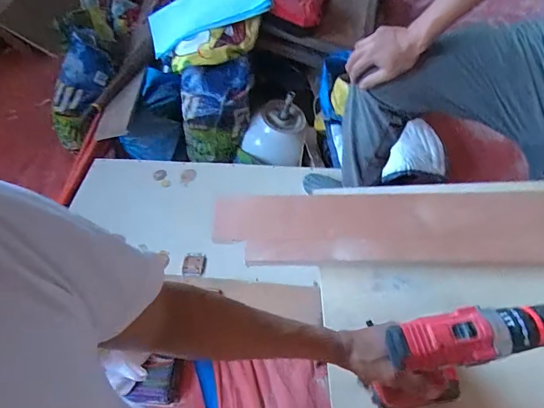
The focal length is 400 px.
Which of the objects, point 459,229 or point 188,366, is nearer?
point 459,229

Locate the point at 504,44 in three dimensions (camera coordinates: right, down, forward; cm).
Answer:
(42.4, -29.2, 74.1)

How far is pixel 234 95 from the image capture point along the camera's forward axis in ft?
5.03

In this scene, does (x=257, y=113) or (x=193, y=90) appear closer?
(x=193, y=90)

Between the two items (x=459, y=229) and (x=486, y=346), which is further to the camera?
(x=459, y=229)

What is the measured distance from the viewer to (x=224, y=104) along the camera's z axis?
5.030 ft

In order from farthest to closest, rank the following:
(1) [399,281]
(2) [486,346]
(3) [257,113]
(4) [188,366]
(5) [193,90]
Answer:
(3) [257,113] > (5) [193,90] > (4) [188,366] > (1) [399,281] > (2) [486,346]

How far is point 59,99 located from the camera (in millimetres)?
1635

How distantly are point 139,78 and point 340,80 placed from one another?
0.84 metres

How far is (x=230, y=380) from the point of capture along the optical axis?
48.35 inches

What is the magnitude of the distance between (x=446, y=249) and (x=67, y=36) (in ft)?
6.07

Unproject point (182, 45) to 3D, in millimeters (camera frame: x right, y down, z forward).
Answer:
(-321, -570, 1412)

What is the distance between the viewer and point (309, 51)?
165.4 centimetres

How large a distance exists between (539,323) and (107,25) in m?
1.91

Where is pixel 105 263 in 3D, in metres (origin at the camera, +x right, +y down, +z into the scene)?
(-0.117, 0.042, 0.274)

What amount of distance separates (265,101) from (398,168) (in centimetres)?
71.3

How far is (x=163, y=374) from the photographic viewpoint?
4.193ft

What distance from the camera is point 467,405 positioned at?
1.816ft

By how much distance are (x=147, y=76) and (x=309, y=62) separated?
2.251 ft

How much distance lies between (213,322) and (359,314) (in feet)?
1.03

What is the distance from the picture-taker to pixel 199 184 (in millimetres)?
1301

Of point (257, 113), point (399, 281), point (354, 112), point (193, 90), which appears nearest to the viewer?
point (399, 281)

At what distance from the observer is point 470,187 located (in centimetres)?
76.2
